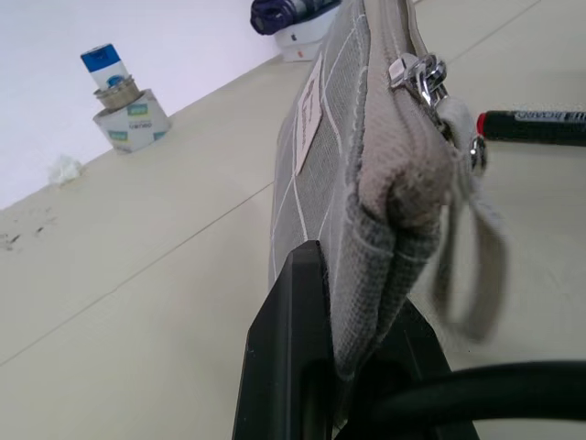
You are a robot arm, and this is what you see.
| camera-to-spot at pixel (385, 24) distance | 10 centimetres |
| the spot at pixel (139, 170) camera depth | 45 centimetres |
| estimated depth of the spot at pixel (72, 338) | 23 centimetres |
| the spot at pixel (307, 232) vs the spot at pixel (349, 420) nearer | the spot at pixel (349, 420) |
